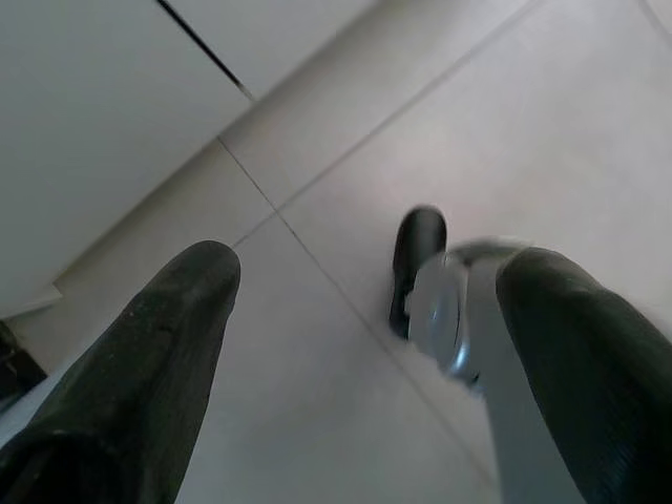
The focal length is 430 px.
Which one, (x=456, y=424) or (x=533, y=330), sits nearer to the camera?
(x=533, y=330)

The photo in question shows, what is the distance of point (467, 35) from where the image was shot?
1.875 feet

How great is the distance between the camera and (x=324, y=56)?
0.579 meters

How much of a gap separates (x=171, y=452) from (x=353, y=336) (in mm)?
560

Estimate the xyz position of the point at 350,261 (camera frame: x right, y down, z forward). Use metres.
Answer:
(0.015, 0.016, 0.609)

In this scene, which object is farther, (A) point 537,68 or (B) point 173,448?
(A) point 537,68

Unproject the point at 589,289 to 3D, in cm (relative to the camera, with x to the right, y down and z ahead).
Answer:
(4.6, 0.7, 7.8)

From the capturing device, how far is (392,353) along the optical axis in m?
0.612

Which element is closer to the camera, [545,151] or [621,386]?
[621,386]

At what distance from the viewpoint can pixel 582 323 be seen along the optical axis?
7.1cm

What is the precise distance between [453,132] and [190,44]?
37.4cm

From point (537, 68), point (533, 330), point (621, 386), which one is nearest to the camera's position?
point (621, 386)

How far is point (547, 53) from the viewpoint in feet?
1.868

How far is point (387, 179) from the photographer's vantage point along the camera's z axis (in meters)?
0.595

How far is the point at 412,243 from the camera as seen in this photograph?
0.575m

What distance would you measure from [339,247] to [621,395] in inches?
21.61

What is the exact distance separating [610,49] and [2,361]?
93.6cm

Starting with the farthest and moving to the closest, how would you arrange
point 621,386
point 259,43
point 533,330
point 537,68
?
point 537,68 → point 259,43 → point 533,330 → point 621,386

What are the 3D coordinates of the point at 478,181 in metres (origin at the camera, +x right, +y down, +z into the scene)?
(0.191, -0.096, 0.588)

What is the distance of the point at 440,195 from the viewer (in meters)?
0.593

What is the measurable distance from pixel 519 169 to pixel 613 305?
562 mm

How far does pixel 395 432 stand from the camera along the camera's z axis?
0.618m

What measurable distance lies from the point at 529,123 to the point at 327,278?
35.0 centimetres
